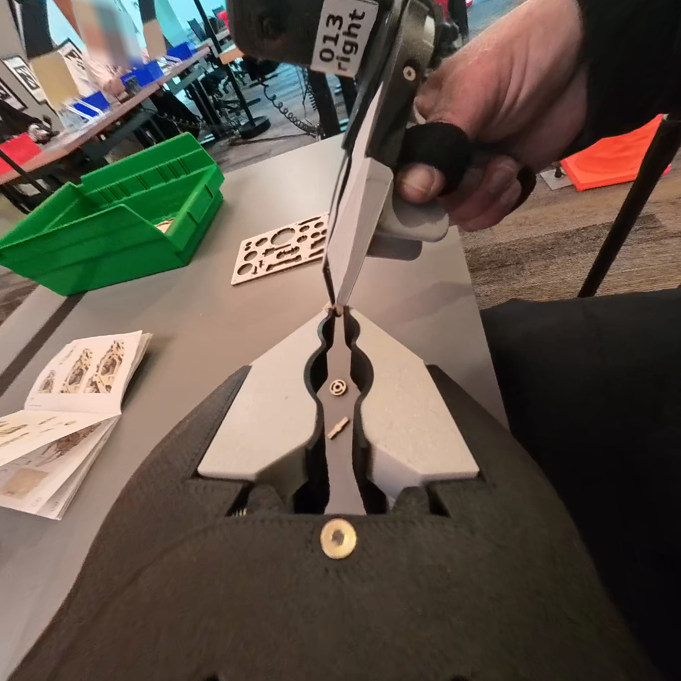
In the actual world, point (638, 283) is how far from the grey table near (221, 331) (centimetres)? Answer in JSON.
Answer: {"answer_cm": 122.1}
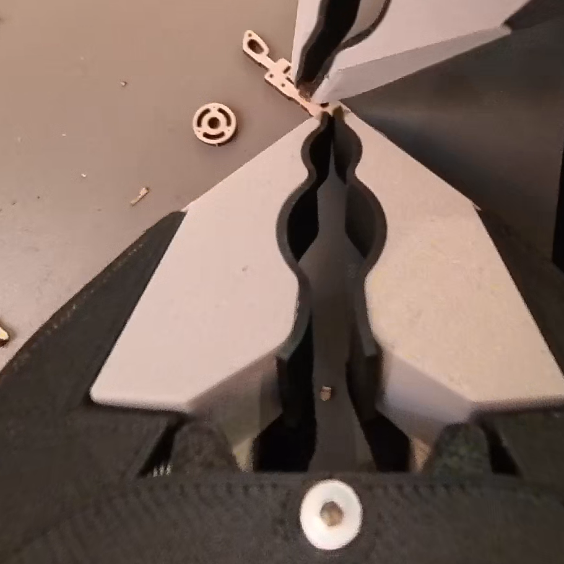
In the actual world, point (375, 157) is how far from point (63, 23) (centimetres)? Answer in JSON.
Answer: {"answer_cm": 11.5}
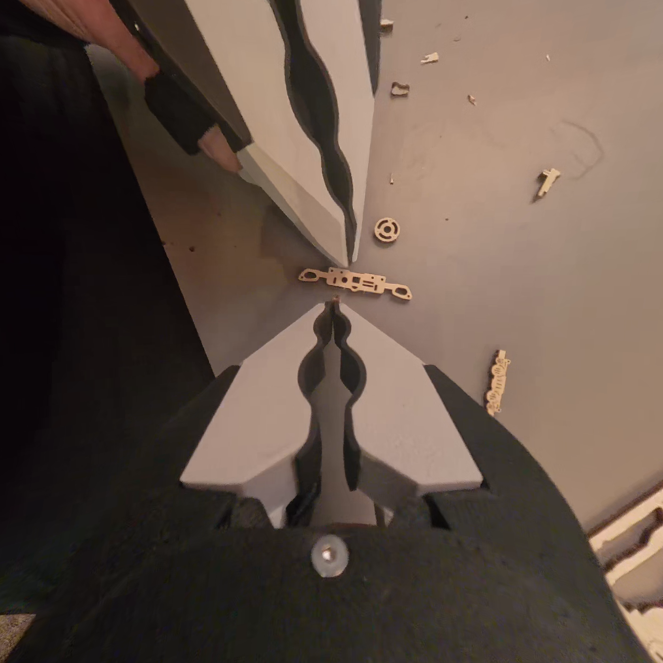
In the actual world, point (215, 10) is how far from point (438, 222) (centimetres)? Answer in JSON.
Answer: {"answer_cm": 12.0}
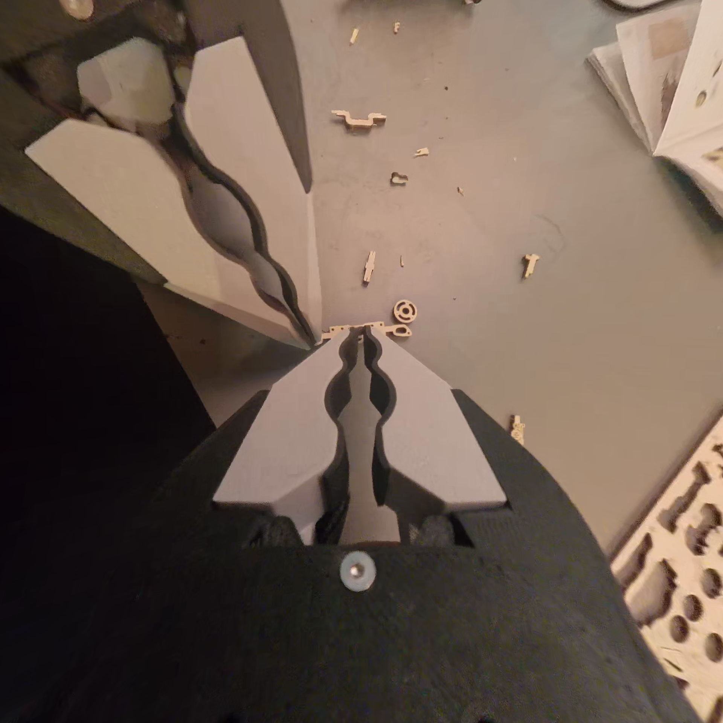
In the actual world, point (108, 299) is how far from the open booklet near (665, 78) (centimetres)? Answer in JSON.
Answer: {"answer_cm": 38.3}
